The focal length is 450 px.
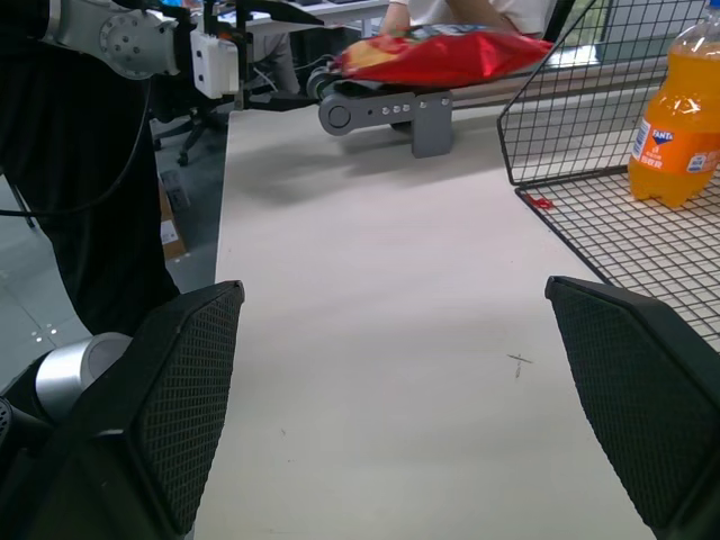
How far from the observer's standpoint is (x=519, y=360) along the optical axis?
10.15 inches

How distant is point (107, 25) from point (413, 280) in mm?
356

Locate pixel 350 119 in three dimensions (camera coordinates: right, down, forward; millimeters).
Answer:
(-5, -152, 445)

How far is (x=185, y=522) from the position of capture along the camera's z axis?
0.067 m

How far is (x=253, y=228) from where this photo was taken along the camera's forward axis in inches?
15.78

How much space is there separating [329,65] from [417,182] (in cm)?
16.7

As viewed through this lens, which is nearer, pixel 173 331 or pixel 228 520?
pixel 173 331

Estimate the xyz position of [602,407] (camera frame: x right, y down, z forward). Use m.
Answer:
(0.045, 0.025, 0.080)

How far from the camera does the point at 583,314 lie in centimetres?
8.7

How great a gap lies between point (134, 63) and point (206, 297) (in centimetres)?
42.4

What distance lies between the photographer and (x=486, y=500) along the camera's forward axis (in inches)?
7.76

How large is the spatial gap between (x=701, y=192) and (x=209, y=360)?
0.460 metres

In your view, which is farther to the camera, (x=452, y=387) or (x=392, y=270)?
(x=392, y=270)

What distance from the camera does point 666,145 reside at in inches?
13.39

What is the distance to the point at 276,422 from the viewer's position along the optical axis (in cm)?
24.0

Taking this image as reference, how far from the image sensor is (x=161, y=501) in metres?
0.061

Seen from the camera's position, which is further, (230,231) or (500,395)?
(230,231)

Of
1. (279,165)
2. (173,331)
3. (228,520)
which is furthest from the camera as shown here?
(279,165)

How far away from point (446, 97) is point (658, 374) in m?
0.434

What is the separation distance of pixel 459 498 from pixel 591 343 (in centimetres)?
14.6

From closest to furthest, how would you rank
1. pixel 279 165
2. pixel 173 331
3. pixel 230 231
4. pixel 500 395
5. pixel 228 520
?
1. pixel 173 331
2. pixel 228 520
3. pixel 500 395
4. pixel 230 231
5. pixel 279 165

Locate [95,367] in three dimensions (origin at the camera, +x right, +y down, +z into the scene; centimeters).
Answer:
(-21.7, 8.1, 36.6)

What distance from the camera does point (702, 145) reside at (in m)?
0.330
